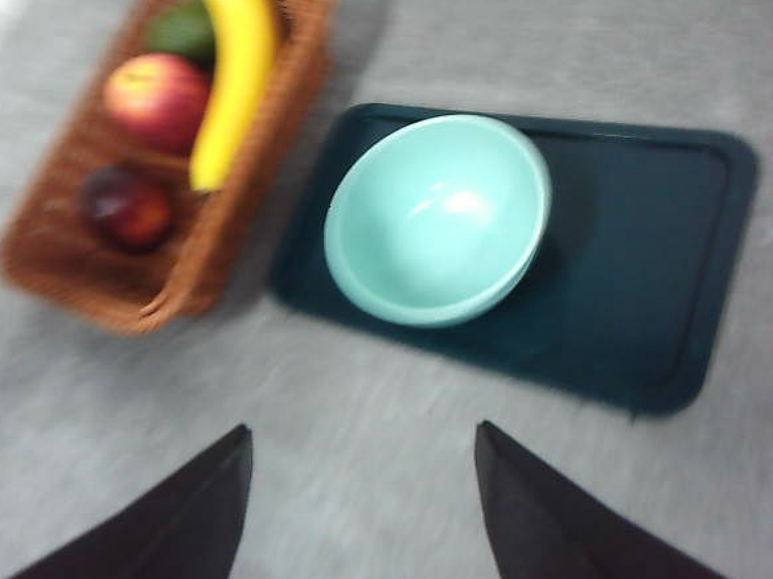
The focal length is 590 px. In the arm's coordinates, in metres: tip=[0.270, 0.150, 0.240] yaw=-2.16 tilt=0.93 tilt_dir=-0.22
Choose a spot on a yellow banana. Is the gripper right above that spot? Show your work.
Yellow banana: at (234, 76)
Going straight down, the gripper lands at: (545, 538)
Gap right in the image ≈ -0.161 m
Gap up in the image ≈ 0.302 m
Image right, in the arm's axes = (cos(yaw), sin(yaw)) = (cos(-2.16), sin(-2.16)) = (-0.556, -0.831)
Image up, in the arm's axes = (-sin(yaw), cos(yaw)) = (0.831, -0.556)
Move = gap right × image right + gap up × image up = -0.161 × (-0.556, -0.831) + 0.302 × (0.831, -0.556) = (0.340, -0.034) m
Goal = tip + move = (0.270, 0.150) + (0.340, -0.034) = (0.610, 0.116) m
Length of the move = √(0.340² + (-0.034)²) = 0.342 m
Lined up (within 0.02 m)? 0.342 ≥ 0.02, so no
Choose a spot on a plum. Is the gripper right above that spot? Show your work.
Plum: at (128, 206)
Going straight down, the gripper lands at: (545, 538)
Gap right in the image ≈ -0.239 m
Gap up in the image ≈ 0.213 m
Image right, in the arm's axes = (cos(yaw), sin(yaw)) = (cos(-2.16), sin(-2.16)) = (-0.556, -0.831)
Image up, in the arm's axes = (-sin(yaw), cos(yaw)) = (0.831, -0.556)
Move = gap right × image right + gap up × image up = -0.239 × (-0.556, -0.831) + 0.213 × (0.831, -0.556) = (0.310, 0.080) m
Goal = tip + move = (0.270, 0.150) + (0.310, 0.080) = (0.580, 0.230) m
Length of the move = √(0.310² + 0.080²) = 0.320 m
Lined up (within 0.02 m)? 0.320 ≥ 0.02, so no
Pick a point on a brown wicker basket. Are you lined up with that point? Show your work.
Brown wicker basket: at (213, 242)
Going straight down, the gripper lands at: (545, 538)
Gap right in the image ≈ -0.167 m
Gap up in the image ≈ 0.171 m
Image right, in the arm's axes = (cos(yaw), sin(yaw)) = (cos(-2.16), sin(-2.16)) = (-0.556, -0.831)
Image up, in the arm's axes = (-sin(yaw), cos(yaw)) = (0.831, -0.556)
Move = gap right × image right + gap up × image up = -0.167 × (-0.556, -0.831) + 0.171 × (0.831, -0.556) = (0.235, 0.044) m
Goal = tip + move = (0.270, 0.150) + (0.235, 0.044) = (0.505, 0.194) m
Length of the move = √(0.235² + 0.044²) = 0.239 m
Lined up (within 0.02 m)? 0.239 ≥ 0.02, so no
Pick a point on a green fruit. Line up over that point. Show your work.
Green fruit: at (183, 28)
Going straight down, the gripper lands at: (545, 538)
Gap right in the image ≈ -0.207 m
Gap up in the image ≈ 0.361 m
Image right, in the arm's axes = (cos(yaw), sin(yaw)) = (cos(-2.16), sin(-2.16)) = (-0.556, -0.831)
Image up, in the arm's axes = (-sin(yaw), cos(yaw)) = (0.831, -0.556)
Move = gap right × image right + gap up × image up = -0.207 × (-0.556, -0.831) + 0.361 × (0.831, -0.556) = (0.415, -0.029) m
Goal = tip + move = (0.270, 0.150) + (0.415, -0.029) = (0.685, 0.121) m
Length of the move = √(0.415² + (-0.029)²) = 0.416 m
Lined up before the move (within 0.02 m)? 0.416 ≥ 0.02, so no
